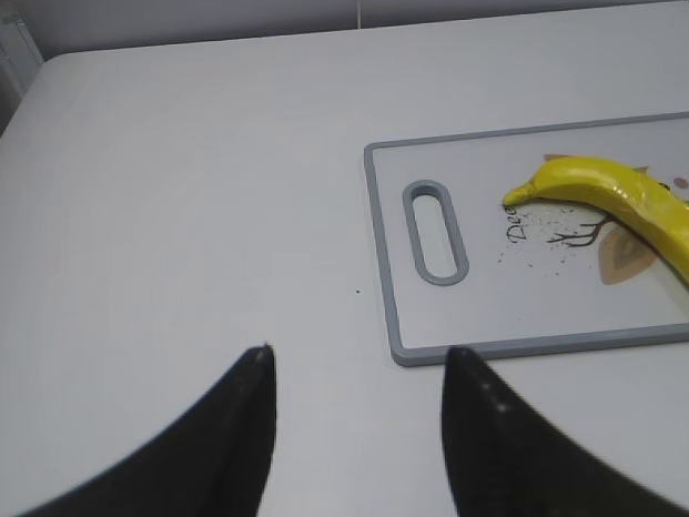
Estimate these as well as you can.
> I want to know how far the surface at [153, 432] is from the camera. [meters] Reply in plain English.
The depth of the surface at [153, 432] is 0.363 m.
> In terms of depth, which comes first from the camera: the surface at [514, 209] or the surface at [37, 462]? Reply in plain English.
Between the surface at [514, 209] and the surface at [37, 462], the one that comes first in depth is the surface at [37, 462].
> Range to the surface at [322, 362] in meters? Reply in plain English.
The surface at [322, 362] is at a depth of 0.384 m.
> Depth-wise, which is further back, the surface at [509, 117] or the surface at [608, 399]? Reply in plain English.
From the camera's viewpoint, the farther of the surface at [509, 117] and the surface at [608, 399] is the surface at [509, 117].
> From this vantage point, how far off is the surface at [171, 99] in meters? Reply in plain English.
The camera's distance to the surface at [171, 99] comes out to 0.607 m.
